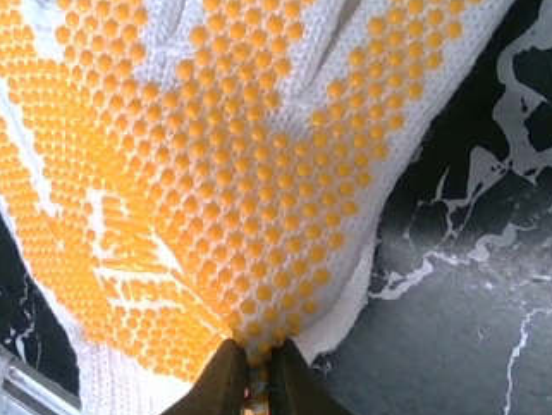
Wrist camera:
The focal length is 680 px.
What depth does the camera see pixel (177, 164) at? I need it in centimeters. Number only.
13.9
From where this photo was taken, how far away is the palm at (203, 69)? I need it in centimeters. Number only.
13.5
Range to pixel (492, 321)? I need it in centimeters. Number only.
16.9
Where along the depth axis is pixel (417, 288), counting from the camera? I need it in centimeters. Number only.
17.5
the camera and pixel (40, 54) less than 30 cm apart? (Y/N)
Y
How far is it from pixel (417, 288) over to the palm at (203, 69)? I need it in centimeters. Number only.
8.0
